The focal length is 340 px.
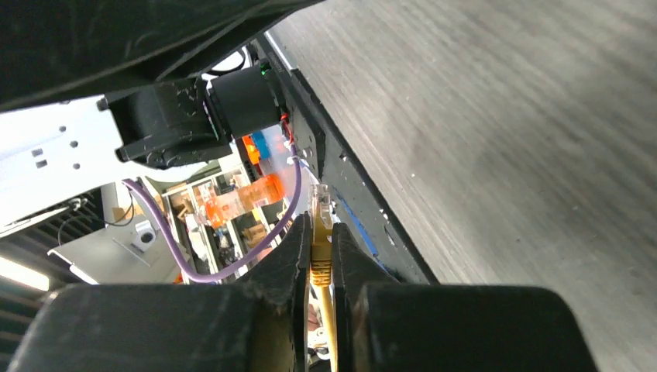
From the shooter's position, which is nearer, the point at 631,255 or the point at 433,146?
the point at 631,255

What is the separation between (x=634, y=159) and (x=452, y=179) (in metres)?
0.065

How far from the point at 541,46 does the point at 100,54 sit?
9.6 centimetres

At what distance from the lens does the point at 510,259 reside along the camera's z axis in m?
0.117

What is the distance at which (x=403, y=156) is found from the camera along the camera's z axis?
0.163m

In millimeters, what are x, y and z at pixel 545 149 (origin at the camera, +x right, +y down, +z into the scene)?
(56, -10, 86)

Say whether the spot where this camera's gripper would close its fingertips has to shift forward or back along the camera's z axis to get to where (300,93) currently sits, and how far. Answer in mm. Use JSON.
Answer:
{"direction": "forward", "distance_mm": 143}

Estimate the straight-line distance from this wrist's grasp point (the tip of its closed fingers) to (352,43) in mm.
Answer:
91

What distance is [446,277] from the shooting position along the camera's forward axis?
0.170 m

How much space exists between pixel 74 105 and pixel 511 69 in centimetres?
32.0

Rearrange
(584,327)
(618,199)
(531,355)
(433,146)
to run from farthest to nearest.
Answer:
(433,146), (584,327), (618,199), (531,355)

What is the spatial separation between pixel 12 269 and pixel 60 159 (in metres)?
3.062

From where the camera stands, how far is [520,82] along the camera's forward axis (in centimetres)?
8.6

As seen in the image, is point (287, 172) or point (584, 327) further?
point (287, 172)

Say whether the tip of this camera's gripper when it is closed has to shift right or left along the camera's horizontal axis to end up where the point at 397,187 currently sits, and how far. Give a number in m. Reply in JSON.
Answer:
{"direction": "right", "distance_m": 0.040}

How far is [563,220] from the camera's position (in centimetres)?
9.0

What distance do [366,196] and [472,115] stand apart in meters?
0.137

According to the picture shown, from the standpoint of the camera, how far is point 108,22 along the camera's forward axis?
0.068m

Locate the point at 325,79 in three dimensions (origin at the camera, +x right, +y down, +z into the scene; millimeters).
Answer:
(-3, -72, 223)

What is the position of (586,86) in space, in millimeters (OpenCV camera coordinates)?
(55, -22, 71)

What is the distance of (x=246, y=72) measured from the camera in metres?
0.320

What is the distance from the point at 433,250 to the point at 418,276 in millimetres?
37

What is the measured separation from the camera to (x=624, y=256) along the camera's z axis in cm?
7.8

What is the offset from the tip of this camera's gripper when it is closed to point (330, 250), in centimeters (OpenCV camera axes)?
(0.3, 0.2, -4.7)

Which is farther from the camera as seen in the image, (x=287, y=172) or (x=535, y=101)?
(x=287, y=172)

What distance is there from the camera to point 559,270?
0.322 feet

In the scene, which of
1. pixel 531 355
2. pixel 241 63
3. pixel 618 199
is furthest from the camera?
pixel 241 63
